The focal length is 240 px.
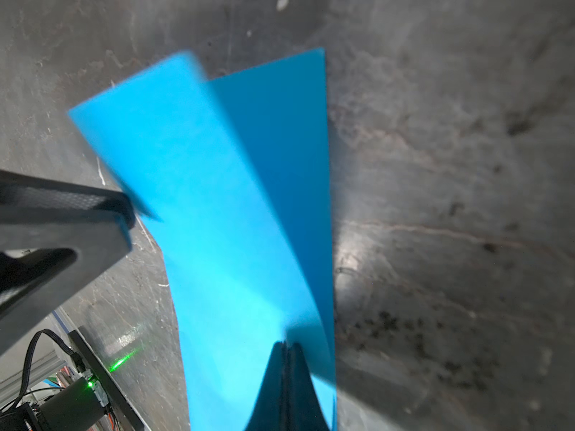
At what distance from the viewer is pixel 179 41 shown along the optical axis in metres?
0.080

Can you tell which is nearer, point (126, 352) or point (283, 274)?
point (283, 274)

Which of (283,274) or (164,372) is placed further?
(164,372)

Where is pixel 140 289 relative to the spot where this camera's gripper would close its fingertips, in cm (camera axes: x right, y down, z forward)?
(-10.3, -0.2, 7.7)

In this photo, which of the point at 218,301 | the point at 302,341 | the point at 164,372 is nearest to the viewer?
the point at 302,341

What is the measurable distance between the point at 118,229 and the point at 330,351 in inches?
3.25

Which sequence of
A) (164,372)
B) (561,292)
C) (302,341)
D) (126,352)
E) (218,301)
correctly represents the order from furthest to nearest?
1. (126,352)
2. (164,372)
3. (218,301)
4. (302,341)
5. (561,292)

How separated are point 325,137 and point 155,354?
21.8cm

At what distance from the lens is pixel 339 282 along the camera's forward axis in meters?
0.074

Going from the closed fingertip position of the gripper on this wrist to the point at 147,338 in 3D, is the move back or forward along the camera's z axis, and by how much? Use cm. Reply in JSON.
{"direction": "forward", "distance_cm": 10.2}

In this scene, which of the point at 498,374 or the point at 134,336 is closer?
the point at 498,374

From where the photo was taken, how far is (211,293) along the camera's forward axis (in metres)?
0.111

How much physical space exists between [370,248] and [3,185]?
0.402ft

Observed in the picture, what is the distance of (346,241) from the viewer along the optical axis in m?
0.068

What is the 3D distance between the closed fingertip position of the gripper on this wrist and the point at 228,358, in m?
0.045

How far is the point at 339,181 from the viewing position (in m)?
0.064

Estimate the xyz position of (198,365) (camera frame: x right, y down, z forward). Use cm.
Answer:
(-5.4, 8.6, 14.8)

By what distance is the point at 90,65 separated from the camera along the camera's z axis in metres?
0.118

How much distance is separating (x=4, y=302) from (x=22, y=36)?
0.167 m

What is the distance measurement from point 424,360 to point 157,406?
0.929 feet

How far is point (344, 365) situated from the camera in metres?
0.083

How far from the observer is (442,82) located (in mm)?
46

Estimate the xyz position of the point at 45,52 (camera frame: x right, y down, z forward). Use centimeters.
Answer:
(-14.0, -8.9, 14.2)

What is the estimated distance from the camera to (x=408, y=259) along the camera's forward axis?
0.197 feet

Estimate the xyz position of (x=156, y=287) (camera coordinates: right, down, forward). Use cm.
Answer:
(-8.2, 4.3, 15.4)

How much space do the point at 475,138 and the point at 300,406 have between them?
7.0cm

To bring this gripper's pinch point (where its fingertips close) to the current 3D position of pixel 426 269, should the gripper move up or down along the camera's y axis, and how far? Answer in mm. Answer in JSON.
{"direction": "up", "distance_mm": 38}
